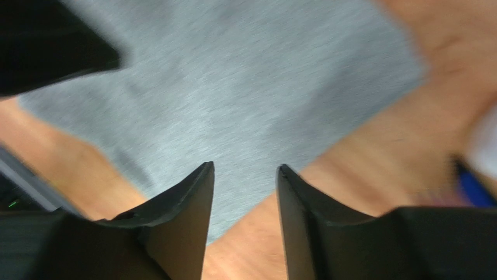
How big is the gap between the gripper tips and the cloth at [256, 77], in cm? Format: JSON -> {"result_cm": 7.6}
